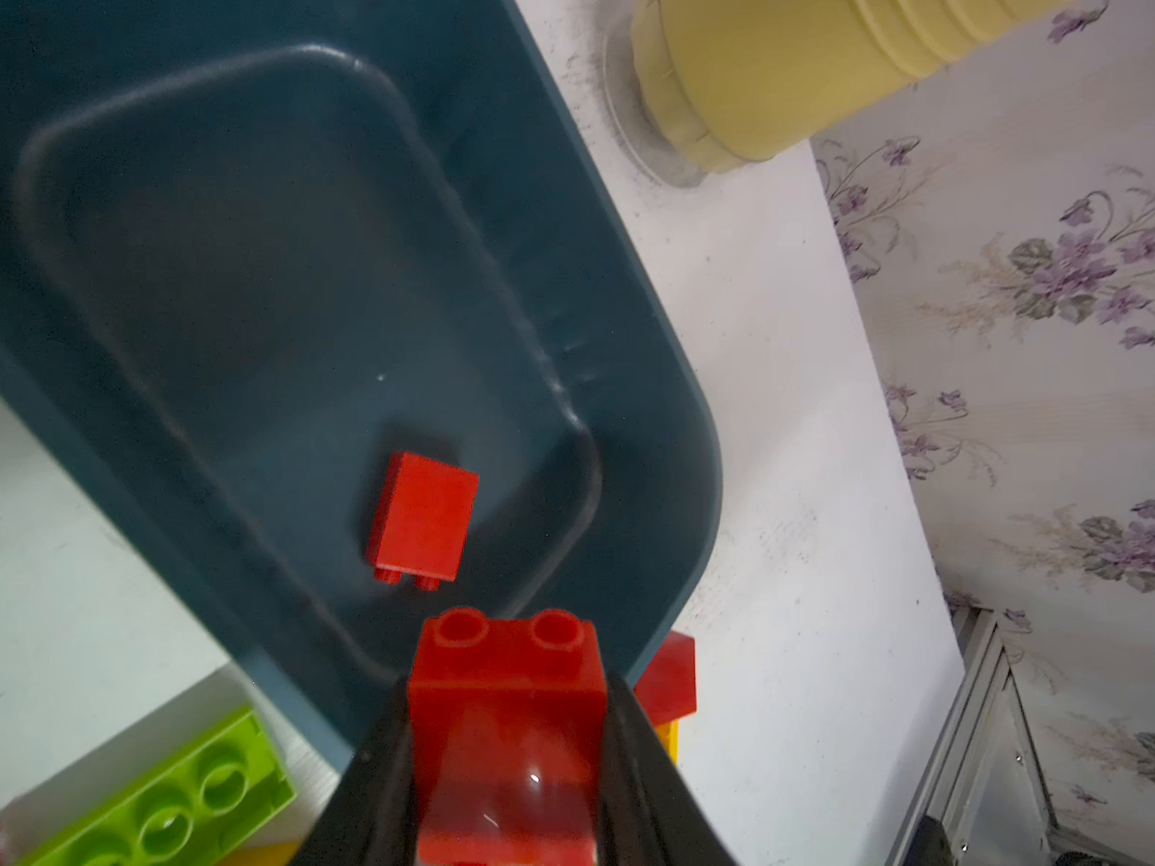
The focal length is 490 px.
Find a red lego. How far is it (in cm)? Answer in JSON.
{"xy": [508, 693], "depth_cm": 7.9}
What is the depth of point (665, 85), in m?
0.236
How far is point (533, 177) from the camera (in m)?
0.183
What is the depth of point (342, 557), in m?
0.178
